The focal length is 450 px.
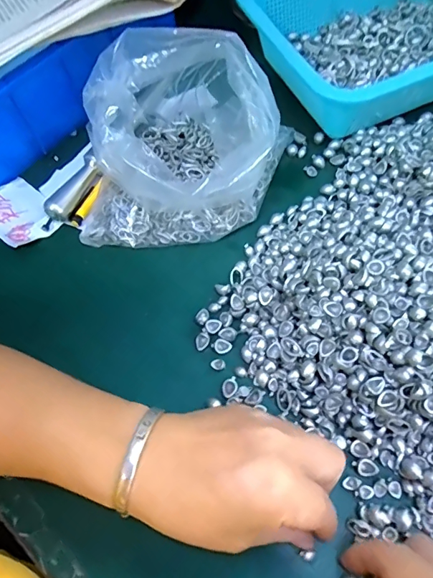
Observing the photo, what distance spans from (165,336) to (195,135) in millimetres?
175

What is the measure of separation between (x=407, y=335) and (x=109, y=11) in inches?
12.99

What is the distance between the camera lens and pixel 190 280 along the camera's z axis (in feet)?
1.166

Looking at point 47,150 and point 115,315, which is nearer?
point 115,315

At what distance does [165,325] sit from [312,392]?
0.408 ft

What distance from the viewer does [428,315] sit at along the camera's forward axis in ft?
0.925

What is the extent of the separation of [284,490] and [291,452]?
0.021 meters

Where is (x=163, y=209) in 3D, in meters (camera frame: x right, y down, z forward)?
(-0.043, -0.064, 0.360)

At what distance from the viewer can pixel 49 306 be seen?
1.216 feet

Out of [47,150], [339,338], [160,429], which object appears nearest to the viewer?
[160,429]

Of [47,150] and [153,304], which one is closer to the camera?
[153,304]

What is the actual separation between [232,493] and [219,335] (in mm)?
134

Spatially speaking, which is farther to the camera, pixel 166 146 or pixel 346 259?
pixel 166 146

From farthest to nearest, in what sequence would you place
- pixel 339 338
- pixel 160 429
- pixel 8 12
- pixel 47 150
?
pixel 47 150 → pixel 8 12 → pixel 339 338 → pixel 160 429

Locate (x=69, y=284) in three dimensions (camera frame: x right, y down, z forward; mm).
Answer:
(-122, -4, 373)

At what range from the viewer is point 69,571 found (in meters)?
0.267

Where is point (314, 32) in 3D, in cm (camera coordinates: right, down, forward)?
(10.0, -26.2, 45.9)

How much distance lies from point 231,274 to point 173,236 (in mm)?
61

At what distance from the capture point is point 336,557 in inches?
10.17

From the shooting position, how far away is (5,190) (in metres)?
0.407

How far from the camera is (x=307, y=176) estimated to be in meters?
0.390

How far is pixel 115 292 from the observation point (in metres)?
0.369

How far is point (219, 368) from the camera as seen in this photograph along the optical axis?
1.037 feet
